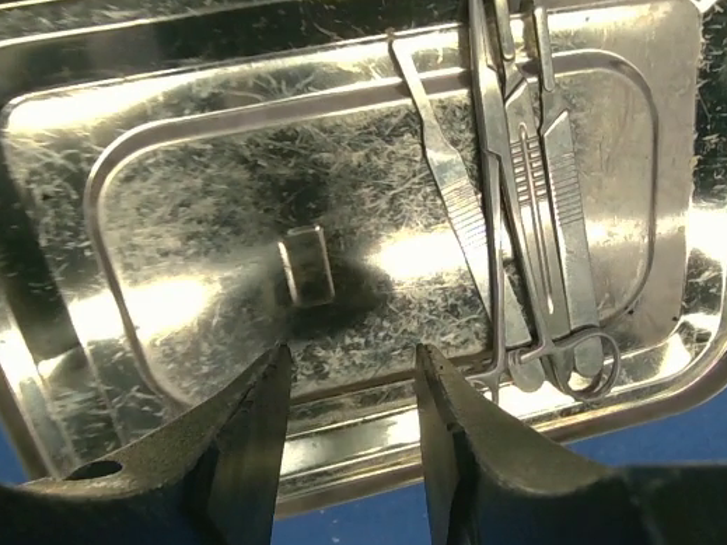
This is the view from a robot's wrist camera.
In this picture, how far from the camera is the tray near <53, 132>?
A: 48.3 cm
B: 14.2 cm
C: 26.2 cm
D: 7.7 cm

B: 14.2 cm

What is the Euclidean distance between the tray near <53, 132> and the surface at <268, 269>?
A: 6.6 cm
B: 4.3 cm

A: 6.6 cm

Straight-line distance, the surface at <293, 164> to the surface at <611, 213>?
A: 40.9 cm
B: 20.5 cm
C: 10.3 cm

C: 10.3 cm

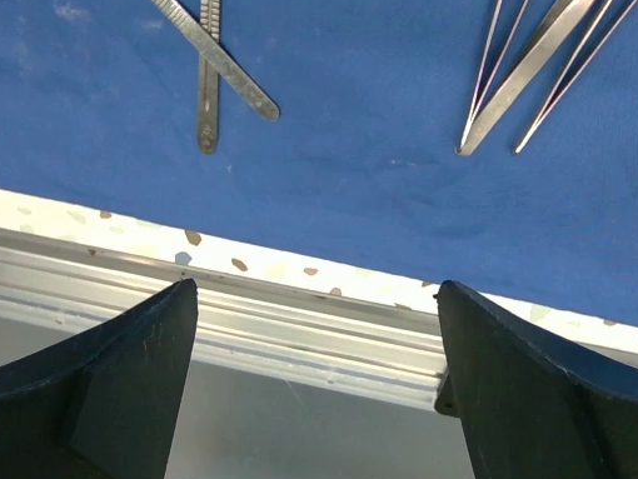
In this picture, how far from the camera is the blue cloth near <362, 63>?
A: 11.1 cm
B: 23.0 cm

B: 23.0 cm

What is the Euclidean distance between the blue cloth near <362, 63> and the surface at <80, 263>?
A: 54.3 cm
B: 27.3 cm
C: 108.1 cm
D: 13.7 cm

B: 27.3 cm

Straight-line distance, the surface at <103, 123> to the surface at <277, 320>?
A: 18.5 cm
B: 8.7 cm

A: 18.5 cm

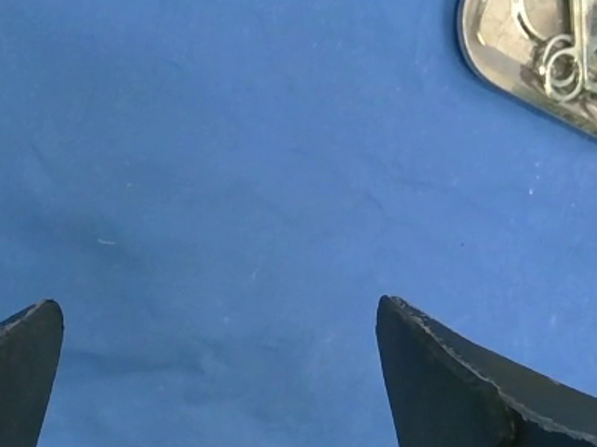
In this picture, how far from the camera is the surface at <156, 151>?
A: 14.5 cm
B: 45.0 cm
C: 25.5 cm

C: 25.5 cm

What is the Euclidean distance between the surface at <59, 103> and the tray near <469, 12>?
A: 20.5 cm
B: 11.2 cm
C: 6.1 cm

A: 20.5 cm

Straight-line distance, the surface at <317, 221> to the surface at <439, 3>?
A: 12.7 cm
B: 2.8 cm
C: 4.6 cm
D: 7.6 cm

A: 12.7 cm

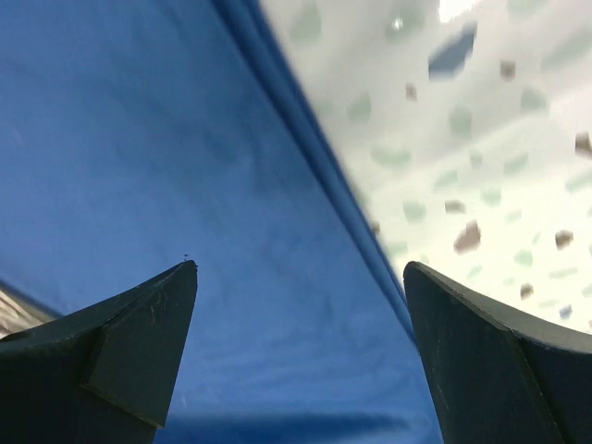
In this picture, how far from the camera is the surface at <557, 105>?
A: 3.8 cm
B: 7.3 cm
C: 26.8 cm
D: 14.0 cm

D: 14.0 cm

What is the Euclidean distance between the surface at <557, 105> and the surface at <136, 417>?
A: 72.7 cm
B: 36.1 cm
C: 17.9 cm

C: 17.9 cm

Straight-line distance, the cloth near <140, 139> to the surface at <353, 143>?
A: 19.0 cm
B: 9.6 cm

B: 9.6 cm

